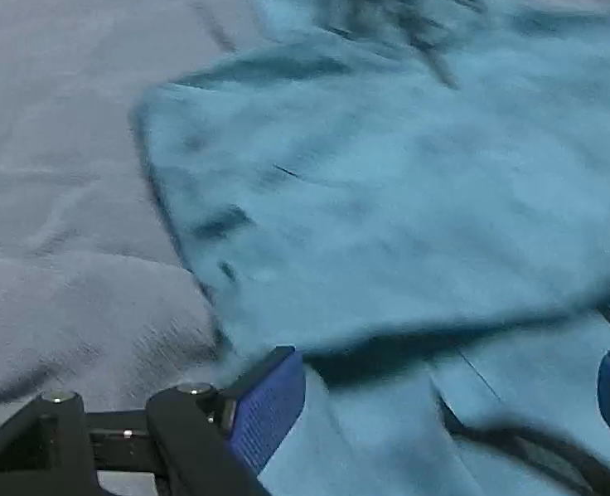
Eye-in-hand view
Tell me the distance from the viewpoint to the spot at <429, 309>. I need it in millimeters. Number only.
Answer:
338
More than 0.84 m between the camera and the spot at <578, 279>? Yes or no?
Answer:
No.
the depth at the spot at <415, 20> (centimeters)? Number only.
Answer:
60.5
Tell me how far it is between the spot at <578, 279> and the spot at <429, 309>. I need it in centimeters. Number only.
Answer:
12.5
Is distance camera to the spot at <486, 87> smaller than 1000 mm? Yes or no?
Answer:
Yes.
